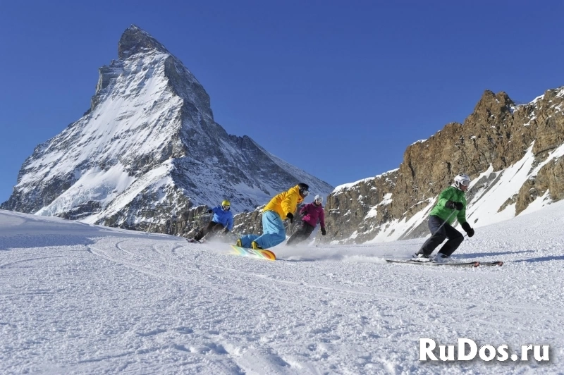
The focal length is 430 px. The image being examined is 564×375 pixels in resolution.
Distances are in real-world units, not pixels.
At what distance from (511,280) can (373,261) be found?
2.99m

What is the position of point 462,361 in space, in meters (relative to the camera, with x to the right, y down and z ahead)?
(1.19, 1.16, 2.83)

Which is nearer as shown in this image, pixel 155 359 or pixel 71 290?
pixel 155 359

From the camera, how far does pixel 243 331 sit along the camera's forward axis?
11.0 feet

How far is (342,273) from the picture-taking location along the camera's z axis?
6.46 m

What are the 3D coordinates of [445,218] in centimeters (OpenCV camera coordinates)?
(333, 63, 869)

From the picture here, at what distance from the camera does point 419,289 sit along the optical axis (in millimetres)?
5070

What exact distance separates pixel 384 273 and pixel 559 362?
3.81 m

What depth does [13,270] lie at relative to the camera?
6289 millimetres

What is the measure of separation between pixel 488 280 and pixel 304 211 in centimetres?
912

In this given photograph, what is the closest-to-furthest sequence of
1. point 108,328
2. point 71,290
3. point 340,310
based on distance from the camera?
point 108,328, point 340,310, point 71,290

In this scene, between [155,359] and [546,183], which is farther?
[546,183]

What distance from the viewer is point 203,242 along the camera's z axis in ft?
50.1

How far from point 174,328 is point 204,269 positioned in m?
3.43

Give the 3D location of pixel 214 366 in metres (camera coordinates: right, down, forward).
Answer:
(-0.42, 1.12, 2.67)

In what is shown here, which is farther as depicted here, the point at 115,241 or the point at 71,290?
the point at 115,241

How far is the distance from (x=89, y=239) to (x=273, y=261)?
26.2 ft

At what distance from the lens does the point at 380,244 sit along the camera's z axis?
1389 centimetres

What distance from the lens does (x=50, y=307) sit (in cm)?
396

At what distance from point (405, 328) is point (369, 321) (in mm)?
318

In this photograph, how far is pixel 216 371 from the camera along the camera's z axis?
2602 millimetres

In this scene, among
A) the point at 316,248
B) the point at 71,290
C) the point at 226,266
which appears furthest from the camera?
the point at 316,248

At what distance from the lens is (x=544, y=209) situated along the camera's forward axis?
1727 centimetres
